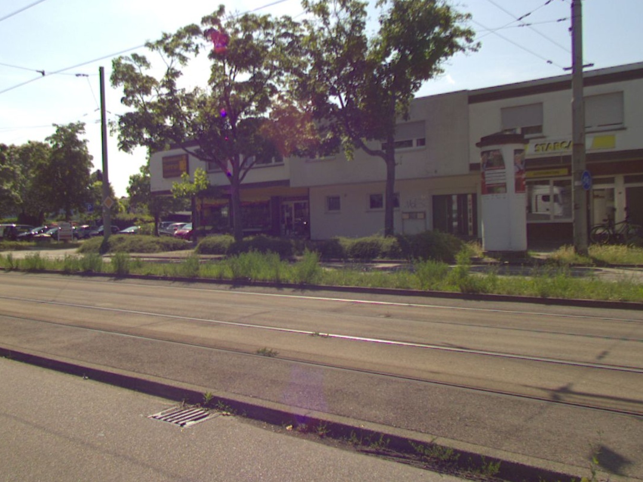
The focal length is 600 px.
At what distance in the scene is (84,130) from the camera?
47221 mm

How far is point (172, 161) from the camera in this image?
38.9m

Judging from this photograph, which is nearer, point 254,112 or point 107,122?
point 254,112

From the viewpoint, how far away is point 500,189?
69.1 feet

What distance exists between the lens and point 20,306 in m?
10.9

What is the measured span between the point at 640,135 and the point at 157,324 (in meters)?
22.6

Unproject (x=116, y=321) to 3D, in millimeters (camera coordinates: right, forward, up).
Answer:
(-3248, 9107, -1248)

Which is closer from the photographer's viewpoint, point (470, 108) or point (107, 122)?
point (470, 108)

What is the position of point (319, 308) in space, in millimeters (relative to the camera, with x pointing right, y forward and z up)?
(-56, 10390, -1117)

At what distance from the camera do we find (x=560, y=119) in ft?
87.5

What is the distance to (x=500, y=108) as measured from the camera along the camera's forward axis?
27915mm

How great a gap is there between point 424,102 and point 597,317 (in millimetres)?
21784

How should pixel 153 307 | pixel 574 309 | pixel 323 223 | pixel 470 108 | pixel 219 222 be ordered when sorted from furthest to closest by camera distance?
pixel 219 222 > pixel 323 223 > pixel 470 108 > pixel 153 307 > pixel 574 309

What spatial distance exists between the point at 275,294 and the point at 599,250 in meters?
13.1

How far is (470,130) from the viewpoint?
28.6 meters

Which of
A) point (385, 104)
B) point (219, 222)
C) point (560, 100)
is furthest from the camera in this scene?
point (219, 222)

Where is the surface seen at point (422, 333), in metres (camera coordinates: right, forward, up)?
(1.27, 7.99, -1.16)

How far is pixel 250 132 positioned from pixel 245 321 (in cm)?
2057

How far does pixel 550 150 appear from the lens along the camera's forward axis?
88.3ft

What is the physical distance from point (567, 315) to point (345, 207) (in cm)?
2535

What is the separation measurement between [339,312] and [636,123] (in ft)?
66.4

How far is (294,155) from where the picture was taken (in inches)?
1140
